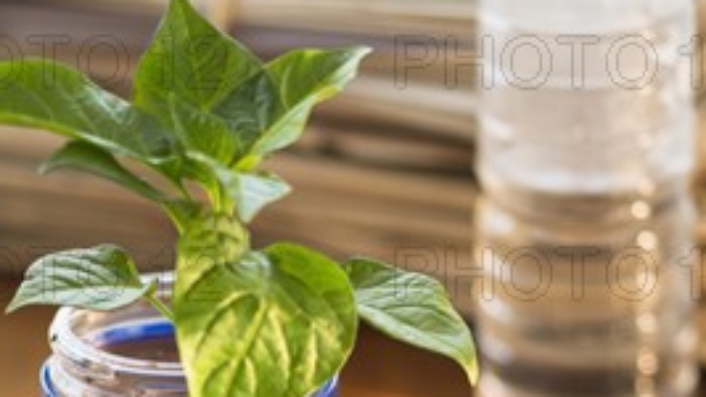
Is it the plastic water bottle or the green seedling in jar that's closer to the camera? Answer in a sentence. The green seedling in jar is closer.
